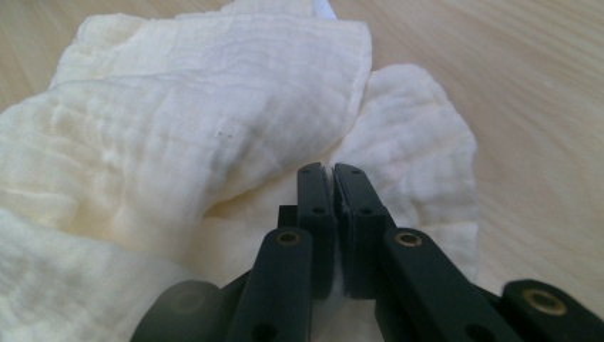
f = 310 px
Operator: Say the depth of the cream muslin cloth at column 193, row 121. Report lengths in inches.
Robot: 4.6
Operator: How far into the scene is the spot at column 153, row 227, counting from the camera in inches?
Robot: 4.5
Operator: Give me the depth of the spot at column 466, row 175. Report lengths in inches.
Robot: 3.7
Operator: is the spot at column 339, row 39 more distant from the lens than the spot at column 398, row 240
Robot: yep
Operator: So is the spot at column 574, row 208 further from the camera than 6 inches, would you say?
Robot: nope
